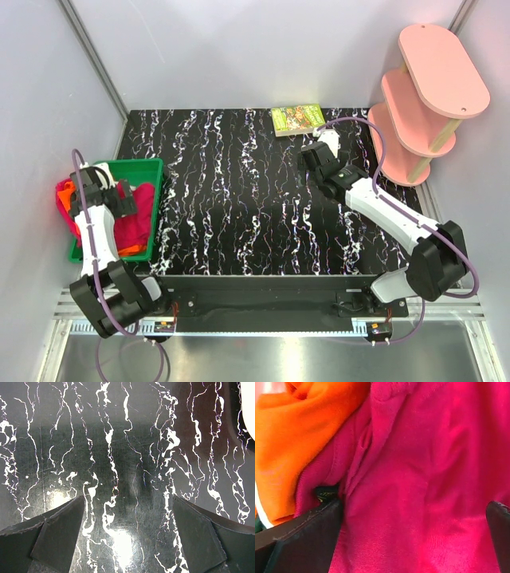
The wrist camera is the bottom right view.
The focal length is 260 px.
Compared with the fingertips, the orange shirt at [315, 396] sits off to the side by 4.0 centimetres to the left.
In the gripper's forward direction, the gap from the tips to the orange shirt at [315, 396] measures 1.2 centimetres.
